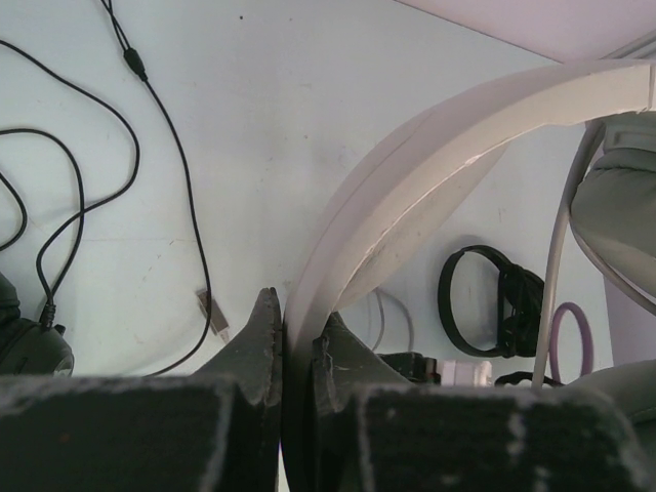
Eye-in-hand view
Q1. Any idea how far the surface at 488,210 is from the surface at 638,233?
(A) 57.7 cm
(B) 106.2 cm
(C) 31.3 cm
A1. A

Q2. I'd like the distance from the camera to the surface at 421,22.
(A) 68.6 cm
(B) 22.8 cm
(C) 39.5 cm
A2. A

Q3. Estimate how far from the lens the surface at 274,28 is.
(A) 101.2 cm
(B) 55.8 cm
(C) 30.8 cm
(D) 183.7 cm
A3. B

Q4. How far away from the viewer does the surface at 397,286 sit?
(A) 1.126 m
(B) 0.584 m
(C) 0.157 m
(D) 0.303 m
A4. B

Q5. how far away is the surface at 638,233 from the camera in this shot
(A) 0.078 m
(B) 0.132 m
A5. B

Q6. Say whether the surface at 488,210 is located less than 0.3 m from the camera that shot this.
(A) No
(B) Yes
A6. A

